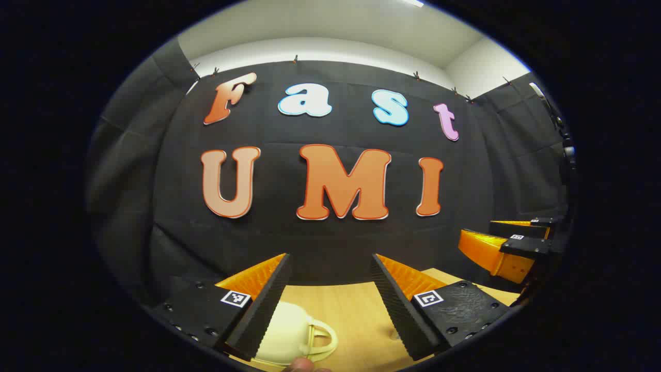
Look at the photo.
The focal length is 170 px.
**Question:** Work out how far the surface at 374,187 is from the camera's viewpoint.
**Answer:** About 67.4 cm.

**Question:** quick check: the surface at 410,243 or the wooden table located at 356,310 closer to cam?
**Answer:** The wooden table located at 356,310.

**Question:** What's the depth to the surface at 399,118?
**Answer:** About 68.4 cm.

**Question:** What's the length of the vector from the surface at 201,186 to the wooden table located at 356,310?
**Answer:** About 89.4 cm.

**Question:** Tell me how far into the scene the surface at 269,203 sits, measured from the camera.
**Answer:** About 63.8 cm.

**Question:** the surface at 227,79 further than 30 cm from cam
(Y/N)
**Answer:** Y.

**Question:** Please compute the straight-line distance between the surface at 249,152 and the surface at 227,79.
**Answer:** About 59.2 cm.

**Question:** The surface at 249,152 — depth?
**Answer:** About 62.7 cm.

